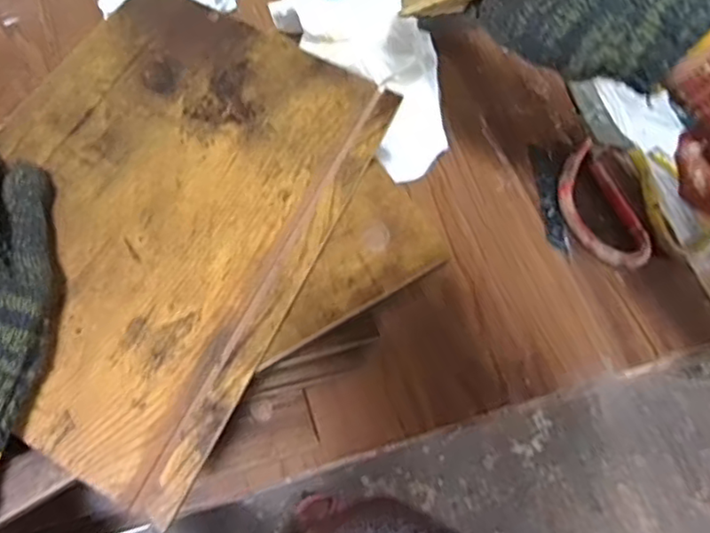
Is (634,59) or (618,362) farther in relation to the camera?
(618,362)

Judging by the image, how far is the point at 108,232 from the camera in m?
0.28

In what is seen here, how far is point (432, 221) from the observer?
51.2cm

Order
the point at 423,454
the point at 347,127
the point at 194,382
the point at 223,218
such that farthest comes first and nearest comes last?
the point at 423,454, the point at 347,127, the point at 223,218, the point at 194,382

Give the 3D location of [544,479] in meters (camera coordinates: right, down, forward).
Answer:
(0.355, 0.402, 1.365)

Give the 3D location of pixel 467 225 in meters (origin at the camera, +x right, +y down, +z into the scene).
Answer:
(0.087, -0.037, 0.520)

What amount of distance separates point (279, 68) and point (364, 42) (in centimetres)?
14.3

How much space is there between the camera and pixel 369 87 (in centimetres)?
35.1

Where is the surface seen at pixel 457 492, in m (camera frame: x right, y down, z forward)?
(0.182, 0.424, 1.319)

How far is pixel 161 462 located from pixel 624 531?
4.335 ft

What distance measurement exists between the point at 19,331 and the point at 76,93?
0.482ft

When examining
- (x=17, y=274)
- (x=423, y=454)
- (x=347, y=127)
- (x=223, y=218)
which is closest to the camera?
(x=17, y=274)

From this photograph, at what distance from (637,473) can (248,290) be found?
1.33 meters

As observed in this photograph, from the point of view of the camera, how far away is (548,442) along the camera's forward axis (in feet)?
4.57

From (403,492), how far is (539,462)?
0.943 feet

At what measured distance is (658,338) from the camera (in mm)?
515

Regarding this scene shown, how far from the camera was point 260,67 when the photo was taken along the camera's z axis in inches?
13.40

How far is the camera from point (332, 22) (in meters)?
0.46

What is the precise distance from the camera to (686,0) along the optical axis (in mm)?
293

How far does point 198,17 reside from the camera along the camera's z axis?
0.35 metres

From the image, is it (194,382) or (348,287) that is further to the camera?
(348,287)

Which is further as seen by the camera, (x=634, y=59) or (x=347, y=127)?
(x=347, y=127)

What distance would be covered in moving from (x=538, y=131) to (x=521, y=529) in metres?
0.97
